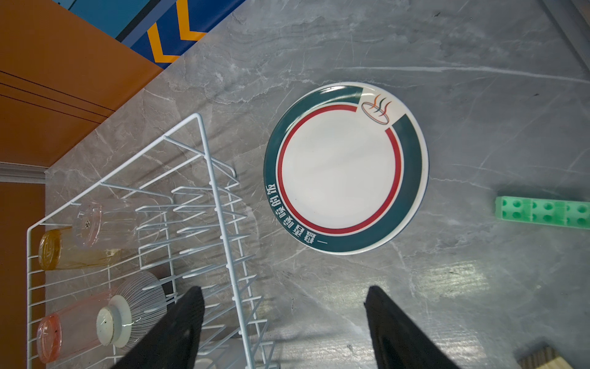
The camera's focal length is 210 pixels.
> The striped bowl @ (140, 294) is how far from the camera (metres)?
about 0.321 metres
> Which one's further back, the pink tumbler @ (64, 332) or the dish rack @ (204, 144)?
the pink tumbler
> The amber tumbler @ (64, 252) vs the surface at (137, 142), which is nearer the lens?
the amber tumbler @ (64, 252)
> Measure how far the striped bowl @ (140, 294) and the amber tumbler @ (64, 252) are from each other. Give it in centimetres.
about 15.2 centimetres
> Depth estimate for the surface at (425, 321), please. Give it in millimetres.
about 213 millimetres
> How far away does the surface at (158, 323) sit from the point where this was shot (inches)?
about 2.8 inches
